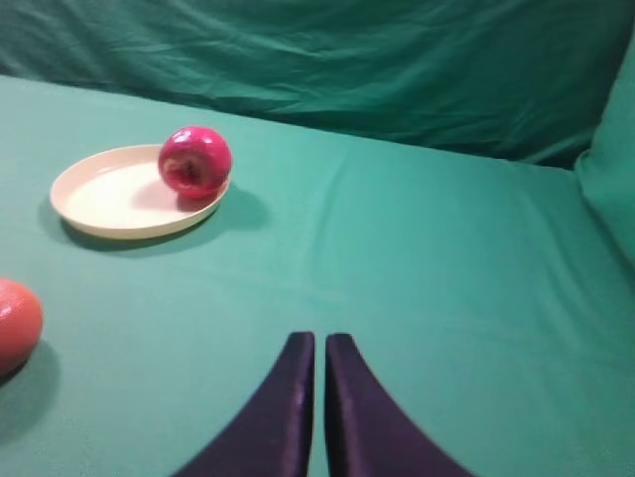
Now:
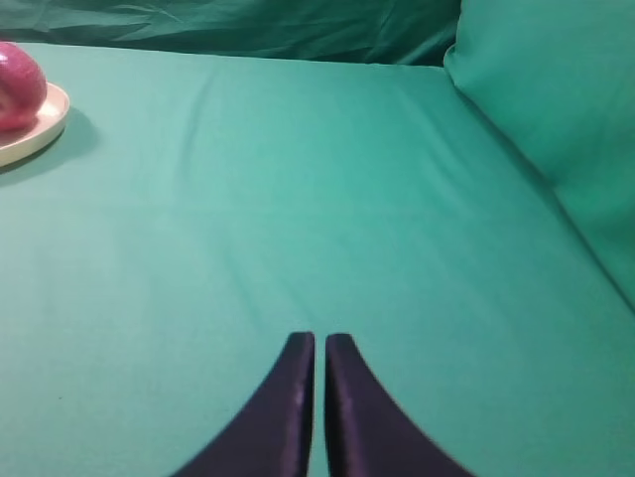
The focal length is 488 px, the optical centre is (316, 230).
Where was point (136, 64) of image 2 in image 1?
[284, 138]
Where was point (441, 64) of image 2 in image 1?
[571, 167]
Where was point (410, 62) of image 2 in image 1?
[538, 160]
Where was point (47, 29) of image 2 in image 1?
[214, 97]
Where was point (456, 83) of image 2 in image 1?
[586, 194]
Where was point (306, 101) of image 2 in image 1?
[431, 195]
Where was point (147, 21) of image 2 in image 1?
[298, 98]
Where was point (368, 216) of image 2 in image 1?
[480, 331]
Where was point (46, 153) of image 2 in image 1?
[208, 222]
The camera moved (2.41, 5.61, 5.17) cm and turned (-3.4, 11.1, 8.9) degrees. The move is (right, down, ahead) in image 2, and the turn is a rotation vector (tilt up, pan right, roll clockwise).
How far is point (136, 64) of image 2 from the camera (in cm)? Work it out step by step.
Same point in image 1: (284, 138)
Lens distortion: small
Without the rotation = (284, 138) rotated by (3.4, -11.1, -8.9) degrees = (169, 118)
Shift in y = 118 - 64 = 54 px
Pixels from centre = 118 - 230 = -112 px
Depth = (focal length * move down - pixels from centre * move ahead) / shift = (488 * 5.61 - (-112) * 5.17) / 54 = (2737.68 - (-579.04)) / 54 = 3316.72 / 54 = 61.4 cm
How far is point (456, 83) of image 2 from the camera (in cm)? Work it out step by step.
Same point in image 1: (586, 194)
Lens distortion: small
Without the rotation = (586, 194) rotated by (3.4, -11.1, -8.9) degrees = (465, 137)
Shift in y = 137 - 83 = 54 px
Pixels from centre = 137 - 230 = -93 px
Depth = (focal length * move down - pixels from centre * move ahead) / shift = (488 * 5.61 - (-93) * 5.17) / 54 = (2737.68 - (-480.81)) / 54 = 3218.49 / 54 = 59.6 cm
